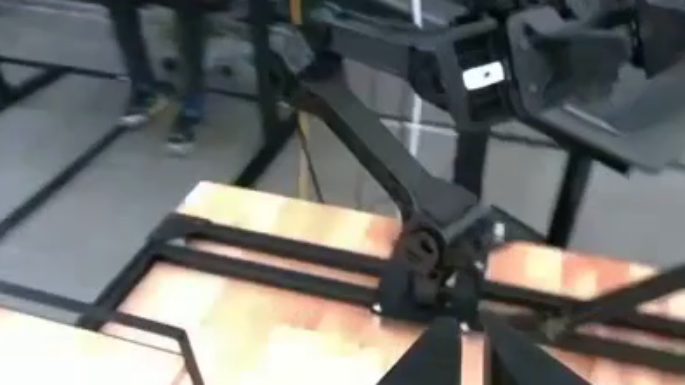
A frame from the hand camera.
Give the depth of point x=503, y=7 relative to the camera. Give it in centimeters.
Roughly 39 cm.
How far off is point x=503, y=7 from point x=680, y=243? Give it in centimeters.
I'd say 193 cm.
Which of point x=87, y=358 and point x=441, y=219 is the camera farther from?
That would be point x=441, y=219.
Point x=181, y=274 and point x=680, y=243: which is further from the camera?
It's point x=680, y=243.
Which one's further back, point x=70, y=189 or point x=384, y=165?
Point x=70, y=189 is farther.
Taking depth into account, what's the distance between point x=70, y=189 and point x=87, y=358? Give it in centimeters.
Looks like 204 cm.
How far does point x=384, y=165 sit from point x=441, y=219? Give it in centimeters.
Estimated: 8 cm.
